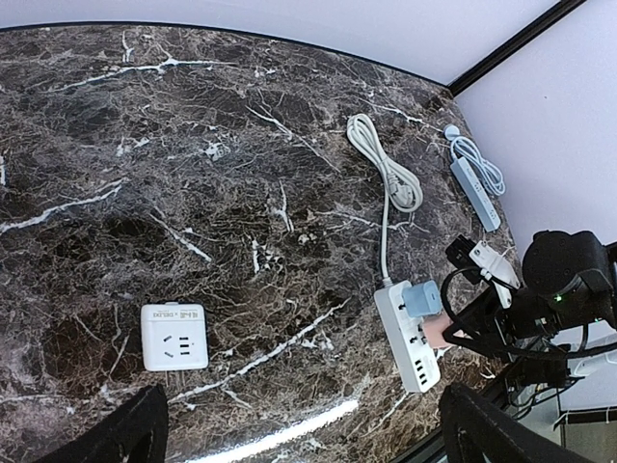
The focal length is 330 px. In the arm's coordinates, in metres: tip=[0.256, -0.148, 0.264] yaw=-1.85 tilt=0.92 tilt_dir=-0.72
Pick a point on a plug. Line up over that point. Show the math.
Plug: at (174, 342)
Going straight down, the gripper lands at: (182, 371)
Gap right in the image ≈ -0.016 m
Gap up in the image ≈ 0.028 m
Image right, in the arm's axes = (cos(yaw), sin(yaw)) = (cos(-1.85), sin(-1.85)) = (-0.276, -0.961)
Image up, in the arm's axes = (-sin(yaw), cos(yaw)) = (0.961, -0.276)
Move = gap right × image right + gap up × image up = -0.016 × (-0.276, -0.961) + 0.028 × (0.961, -0.276) = (0.031, 0.008) m
Target = tip + move = (0.256, -0.148) + (0.031, 0.008) = (0.287, -0.140) m
Length of the move = √(0.031² + 0.008²) = 0.032 m
Already lined up (within 0.02 m)? 0.032 ≥ 0.02, so no
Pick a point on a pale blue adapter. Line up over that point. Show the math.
Pale blue adapter: at (420, 298)
Going straight down, the gripper lands at: (182, 371)
Gap right in the image ≈ 0.268 m
Gap up in the image ≈ 0.085 m
Image right, in the arm's axes = (cos(yaw), sin(yaw)) = (cos(-1.85), sin(-1.85)) = (-0.276, -0.961)
Image up, in the arm's axes = (-sin(yaw), cos(yaw)) = (0.961, -0.276)
Move = gap right × image right + gap up × image up = 0.268 × (-0.276, -0.961) + 0.085 × (0.961, -0.276) = (0.008, -0.281) m
Target = tip + move = (0.256, -0.148) + (0.008, -0.281) = (0.264, -0.429) m
Length of the move = √(0.008² + (-0.281)²) = 0.281 m
Already lined up (within 0.02 m)? 0.281 ≥ 0.02, so no
